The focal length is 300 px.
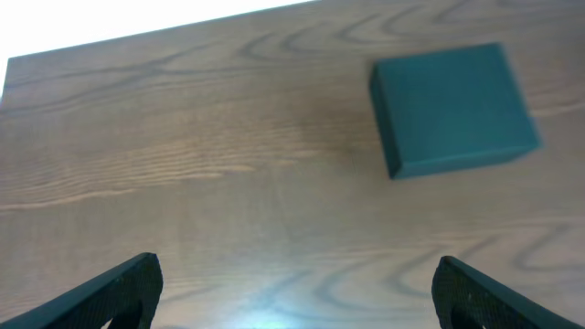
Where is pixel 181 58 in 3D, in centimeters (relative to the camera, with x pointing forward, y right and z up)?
(61.2, -23.5, 22.0)

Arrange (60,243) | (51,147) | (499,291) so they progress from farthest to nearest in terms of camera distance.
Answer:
(51,147) → (60,243) → (499,291)

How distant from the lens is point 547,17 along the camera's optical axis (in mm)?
573

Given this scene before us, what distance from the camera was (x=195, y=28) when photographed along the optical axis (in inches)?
24.93

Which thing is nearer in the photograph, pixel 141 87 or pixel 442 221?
pixel 442 221

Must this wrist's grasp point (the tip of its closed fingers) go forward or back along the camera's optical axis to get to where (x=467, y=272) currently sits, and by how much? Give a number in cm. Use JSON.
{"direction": "back", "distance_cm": 1.7}

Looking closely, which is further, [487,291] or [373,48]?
[373,48]

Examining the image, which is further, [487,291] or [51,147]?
[51,147]

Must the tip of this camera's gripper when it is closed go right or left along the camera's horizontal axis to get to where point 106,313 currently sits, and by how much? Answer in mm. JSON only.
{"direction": "left", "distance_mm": 44}

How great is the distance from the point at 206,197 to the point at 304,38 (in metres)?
0.37

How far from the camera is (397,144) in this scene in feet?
1.44

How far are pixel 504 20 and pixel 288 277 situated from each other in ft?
2.08

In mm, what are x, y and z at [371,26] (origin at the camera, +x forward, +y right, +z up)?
(599, 155, 282)

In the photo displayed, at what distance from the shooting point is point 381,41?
0.59m

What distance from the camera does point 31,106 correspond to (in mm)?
607

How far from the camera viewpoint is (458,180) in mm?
495

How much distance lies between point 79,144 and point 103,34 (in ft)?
0.87

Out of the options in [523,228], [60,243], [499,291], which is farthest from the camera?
[60,243]

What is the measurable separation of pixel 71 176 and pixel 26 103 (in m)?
0.21

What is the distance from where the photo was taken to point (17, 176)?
56.1 cm

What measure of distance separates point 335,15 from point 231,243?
1.618 ft

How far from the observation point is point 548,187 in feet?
1.57

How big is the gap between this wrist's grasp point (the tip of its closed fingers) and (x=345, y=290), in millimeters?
404

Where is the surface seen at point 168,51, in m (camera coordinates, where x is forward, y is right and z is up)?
(0.620, -0.266, 0.239)

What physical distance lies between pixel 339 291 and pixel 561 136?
459 mm

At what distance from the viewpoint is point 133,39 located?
638 millimetres

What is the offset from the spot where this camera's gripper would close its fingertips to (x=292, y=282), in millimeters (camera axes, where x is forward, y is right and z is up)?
(372, -4, -152)
